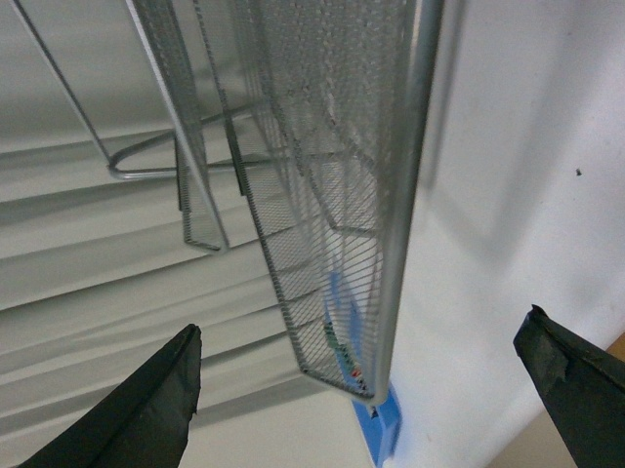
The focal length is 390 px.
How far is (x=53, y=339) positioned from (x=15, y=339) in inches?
2.17

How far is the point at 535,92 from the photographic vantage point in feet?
0.55

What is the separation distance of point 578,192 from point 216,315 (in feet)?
2.41

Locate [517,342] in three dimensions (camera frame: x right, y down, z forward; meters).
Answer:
(0.056, 0.028, 0.105)

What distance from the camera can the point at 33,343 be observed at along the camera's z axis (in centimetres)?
67.7

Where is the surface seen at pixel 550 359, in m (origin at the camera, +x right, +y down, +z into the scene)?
(0.055, 0.028, 0.089)

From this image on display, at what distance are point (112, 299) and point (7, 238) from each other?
199 millimetres

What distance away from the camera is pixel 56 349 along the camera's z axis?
0.73 meters

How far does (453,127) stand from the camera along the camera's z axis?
0.24 m

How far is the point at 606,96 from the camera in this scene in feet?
0.45

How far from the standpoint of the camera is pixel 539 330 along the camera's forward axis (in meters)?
0.09

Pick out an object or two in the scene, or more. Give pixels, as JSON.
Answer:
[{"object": "rack", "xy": [332, 145]}]

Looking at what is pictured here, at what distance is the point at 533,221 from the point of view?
0.19 meters

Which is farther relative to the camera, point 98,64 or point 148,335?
point 148,335

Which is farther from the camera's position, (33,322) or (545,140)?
(33,322)

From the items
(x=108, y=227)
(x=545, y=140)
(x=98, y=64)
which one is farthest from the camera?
(x=108, y=227)

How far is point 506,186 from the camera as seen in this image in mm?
204

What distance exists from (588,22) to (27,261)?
2.329 ft
